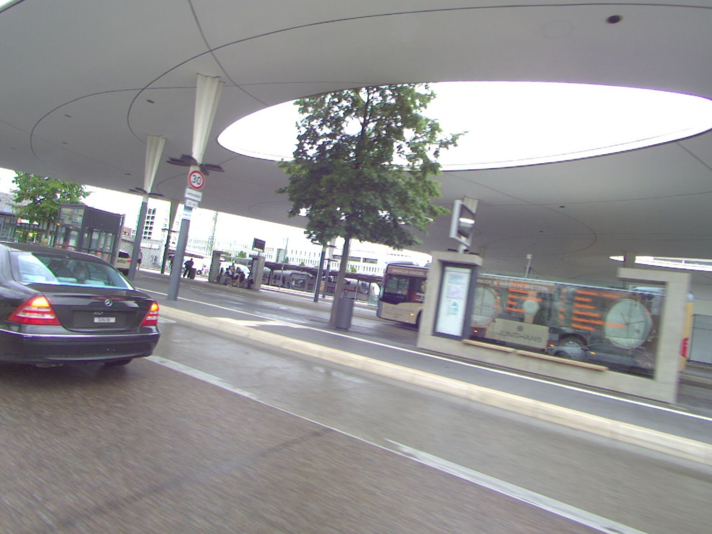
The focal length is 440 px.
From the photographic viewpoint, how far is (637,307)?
49.7 feet

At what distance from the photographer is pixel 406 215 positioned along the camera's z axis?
13279 millimetres

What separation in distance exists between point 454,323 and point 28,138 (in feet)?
93.4

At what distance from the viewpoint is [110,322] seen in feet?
14.9

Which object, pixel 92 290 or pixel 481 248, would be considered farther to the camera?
pixel 481 248

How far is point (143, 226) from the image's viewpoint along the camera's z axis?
2178 centimetres

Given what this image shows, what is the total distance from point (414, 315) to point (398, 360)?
11.3 meters

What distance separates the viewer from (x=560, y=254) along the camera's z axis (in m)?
34.9

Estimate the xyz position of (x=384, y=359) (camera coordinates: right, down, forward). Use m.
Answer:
(0.55, 1.72, 8.41)

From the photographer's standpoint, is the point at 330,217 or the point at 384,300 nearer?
the point at 330,217

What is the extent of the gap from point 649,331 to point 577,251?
18.9 meters

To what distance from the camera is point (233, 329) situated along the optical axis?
9.90m

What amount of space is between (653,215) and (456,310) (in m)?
15.2

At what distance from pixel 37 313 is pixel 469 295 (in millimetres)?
9272

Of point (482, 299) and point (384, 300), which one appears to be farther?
point (384, 300)

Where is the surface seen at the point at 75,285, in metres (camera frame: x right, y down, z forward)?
(-3.21, 0.21, 5.06)

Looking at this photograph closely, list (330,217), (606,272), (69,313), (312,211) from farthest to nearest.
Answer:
(606,272), (312,211), (330,217), (69,313)

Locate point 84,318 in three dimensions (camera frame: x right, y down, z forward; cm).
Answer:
(-264, 48, 428)

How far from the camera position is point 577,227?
2534 cm

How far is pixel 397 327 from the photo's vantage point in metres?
20.2

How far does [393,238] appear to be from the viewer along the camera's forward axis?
1422 centimetres

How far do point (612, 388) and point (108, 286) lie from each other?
929 centimetres

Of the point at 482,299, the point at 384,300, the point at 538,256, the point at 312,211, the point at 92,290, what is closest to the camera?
the point at 92,290
